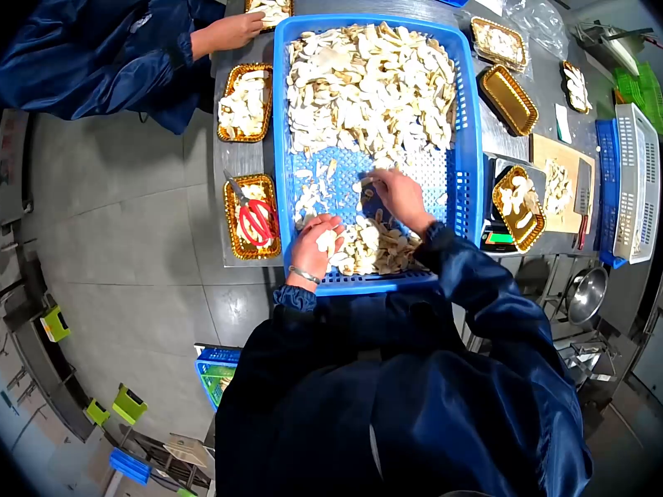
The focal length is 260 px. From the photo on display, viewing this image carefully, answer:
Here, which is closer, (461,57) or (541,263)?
(461,57)

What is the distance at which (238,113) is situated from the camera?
47.7 cm

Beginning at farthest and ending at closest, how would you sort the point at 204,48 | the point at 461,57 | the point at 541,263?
the point at 541,263, the point at 461,57, the point at 204,48

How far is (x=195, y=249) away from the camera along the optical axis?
52.31 inches

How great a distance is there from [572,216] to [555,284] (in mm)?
1271

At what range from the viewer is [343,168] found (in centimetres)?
53.7

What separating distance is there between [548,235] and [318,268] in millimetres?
707

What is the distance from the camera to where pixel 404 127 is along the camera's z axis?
48.4 cm

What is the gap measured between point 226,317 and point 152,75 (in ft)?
4.49

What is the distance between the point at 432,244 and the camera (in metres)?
0.39

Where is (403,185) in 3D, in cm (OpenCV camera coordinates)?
(12.7, -11.2, 43.1)

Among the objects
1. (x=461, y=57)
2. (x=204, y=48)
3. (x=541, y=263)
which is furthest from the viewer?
(x=541, y=263)

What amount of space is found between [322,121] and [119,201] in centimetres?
158.5

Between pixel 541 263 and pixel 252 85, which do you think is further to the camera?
pixel 541 263

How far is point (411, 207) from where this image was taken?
42.6 cm

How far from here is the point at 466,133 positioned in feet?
1.51

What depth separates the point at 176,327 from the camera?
143.9 cm

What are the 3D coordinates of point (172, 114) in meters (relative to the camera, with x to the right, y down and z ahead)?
(-0.424, -0.354, 0.507)

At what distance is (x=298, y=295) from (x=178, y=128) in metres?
0.56

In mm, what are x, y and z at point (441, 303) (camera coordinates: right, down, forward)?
(208, 104, 445)

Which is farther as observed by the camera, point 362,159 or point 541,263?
point 541,263

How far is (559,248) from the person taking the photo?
60.9 cm

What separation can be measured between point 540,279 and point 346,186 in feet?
5.58
